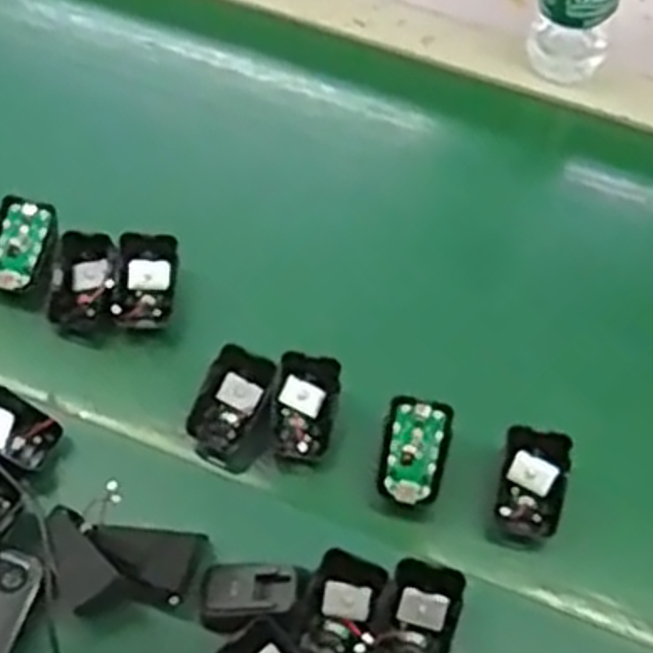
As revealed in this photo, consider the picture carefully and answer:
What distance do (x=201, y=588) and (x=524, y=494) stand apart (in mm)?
218

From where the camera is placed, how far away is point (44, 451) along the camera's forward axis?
0.730 metres

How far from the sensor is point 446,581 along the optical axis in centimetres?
66.4

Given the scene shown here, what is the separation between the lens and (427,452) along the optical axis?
0.722 metres

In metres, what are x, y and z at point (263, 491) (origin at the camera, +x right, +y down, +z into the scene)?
(-0.043, 0.113, 0.745)

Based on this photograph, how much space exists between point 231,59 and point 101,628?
0.486 m

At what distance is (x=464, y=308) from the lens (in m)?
0.870

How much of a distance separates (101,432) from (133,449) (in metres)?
0.025

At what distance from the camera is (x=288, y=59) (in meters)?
0.934

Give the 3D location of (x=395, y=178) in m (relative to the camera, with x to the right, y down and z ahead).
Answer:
(0.056, -0.119, 0.891)

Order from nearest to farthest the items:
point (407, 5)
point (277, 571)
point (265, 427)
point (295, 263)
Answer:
point (277, 571) < point (265, 427) < point (295, 263) < point (407, 5)

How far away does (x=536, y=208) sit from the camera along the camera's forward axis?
878mm

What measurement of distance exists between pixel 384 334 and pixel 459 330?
6.0 cm

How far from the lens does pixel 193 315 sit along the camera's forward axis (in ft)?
2.703

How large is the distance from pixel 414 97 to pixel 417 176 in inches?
2.89

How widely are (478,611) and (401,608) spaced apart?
5.7cm

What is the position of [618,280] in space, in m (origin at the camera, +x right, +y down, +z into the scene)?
(0.227, -0.035, 0.858)

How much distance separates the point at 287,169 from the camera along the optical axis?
878mm

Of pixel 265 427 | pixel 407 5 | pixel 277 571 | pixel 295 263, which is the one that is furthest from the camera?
pixel 407 5

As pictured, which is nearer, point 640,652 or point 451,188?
point 640,652

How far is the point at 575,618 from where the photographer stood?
27.31 inches

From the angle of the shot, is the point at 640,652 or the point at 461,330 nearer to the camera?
the point at 640,652

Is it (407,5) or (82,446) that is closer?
(82,446)
